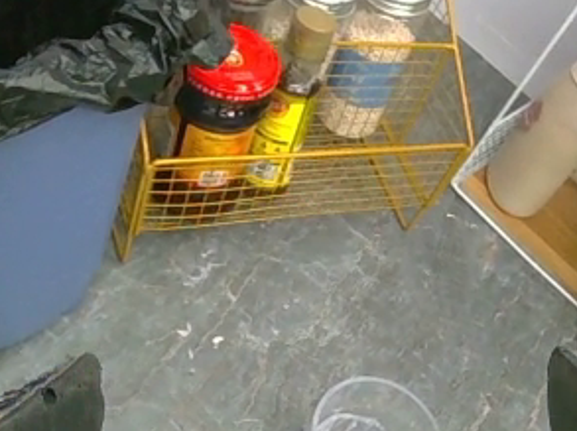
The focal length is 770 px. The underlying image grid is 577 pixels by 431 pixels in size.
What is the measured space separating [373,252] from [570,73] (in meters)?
0.222

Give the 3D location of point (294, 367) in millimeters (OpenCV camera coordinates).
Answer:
(5, 112, 565)

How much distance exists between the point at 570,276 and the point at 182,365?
36.8 centimetres

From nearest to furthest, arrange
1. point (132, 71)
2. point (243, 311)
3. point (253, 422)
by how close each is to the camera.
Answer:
point (132, 71) → point (253, 422) → point (243, 311)

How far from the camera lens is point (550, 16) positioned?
34.05 inches

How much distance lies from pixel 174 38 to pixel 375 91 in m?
0.335

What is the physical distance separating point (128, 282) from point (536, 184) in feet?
1.199

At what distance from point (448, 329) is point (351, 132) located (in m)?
0.189

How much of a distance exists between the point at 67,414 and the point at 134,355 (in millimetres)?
414

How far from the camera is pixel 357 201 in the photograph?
688 millimetres

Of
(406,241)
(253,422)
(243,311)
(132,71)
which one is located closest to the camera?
(132,71)

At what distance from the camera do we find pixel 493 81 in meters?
0.870

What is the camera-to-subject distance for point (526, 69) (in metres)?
0.909

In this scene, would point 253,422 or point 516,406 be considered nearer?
point 253,422

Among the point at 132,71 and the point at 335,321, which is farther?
the point at 335,321

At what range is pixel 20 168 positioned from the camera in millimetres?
346

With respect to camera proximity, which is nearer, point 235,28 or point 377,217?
point 235,28

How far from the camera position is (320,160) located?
0.701m

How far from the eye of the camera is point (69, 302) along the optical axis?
516 mm

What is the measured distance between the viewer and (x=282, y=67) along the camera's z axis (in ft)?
1.718

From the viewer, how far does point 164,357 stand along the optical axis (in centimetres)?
54.1

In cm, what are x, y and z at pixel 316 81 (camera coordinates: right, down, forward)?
(2.0, -9.1, 53.8)

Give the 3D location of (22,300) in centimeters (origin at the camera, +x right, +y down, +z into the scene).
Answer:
(-15.4, 5.0, 45.5)
